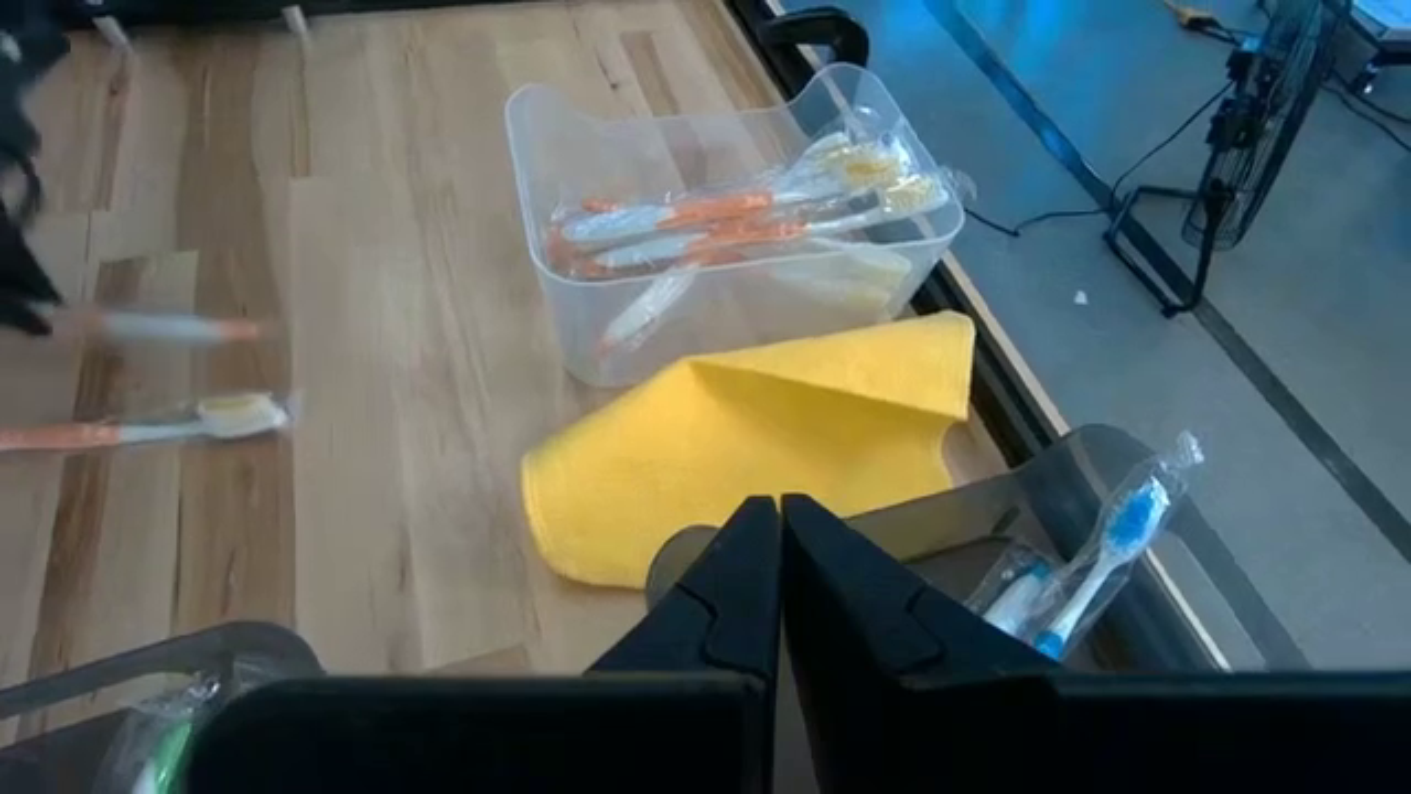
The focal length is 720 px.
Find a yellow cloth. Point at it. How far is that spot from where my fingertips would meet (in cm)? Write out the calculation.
Where the fingertips would meet: pixel (788, 519), depth ≈ 10.9 cm
Yellow cloth: pixel (816, 417), depth ≈ 32.8 cm
Ahead = object depth − fingertip depth = 32.8 − 10.9 = 21.9 cm
Right of the fingertips ≈ 3.4 cm
Down from the fingertips ≈ -0.9 cm
Total distance = √(ahead² + right² + down²) = √(21.9² + 3.4² + (-0.9)²) = 22.2 cm
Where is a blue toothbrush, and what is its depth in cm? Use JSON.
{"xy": [1129, 532], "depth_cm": 24.5}
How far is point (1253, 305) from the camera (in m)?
1.777
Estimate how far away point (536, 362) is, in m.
0.354
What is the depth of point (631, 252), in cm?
36.7
